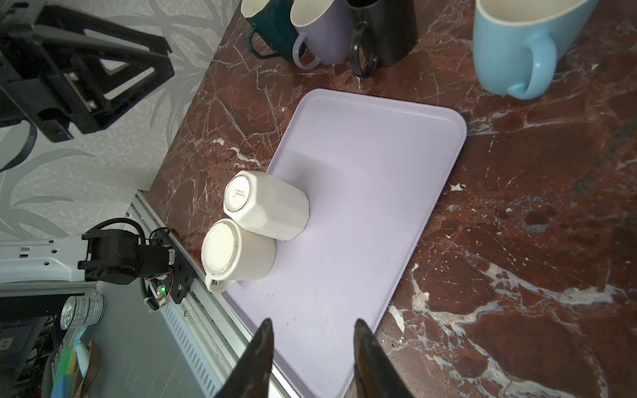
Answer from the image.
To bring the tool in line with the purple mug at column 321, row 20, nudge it right.
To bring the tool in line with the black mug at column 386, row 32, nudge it right.
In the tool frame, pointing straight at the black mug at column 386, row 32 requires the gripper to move up.
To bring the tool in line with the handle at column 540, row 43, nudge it right.
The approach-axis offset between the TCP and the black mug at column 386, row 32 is 30 centimeters.
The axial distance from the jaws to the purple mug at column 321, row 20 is 35 centimeters.
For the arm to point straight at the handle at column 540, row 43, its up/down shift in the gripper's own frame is 11 centimeters up.
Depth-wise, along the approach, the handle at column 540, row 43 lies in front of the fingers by 15 centimeters.
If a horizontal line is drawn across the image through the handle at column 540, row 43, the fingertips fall below it.
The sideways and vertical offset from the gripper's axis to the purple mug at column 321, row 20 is 1 centimeter right and 16 centimeters up.
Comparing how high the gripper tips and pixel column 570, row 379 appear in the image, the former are higher.
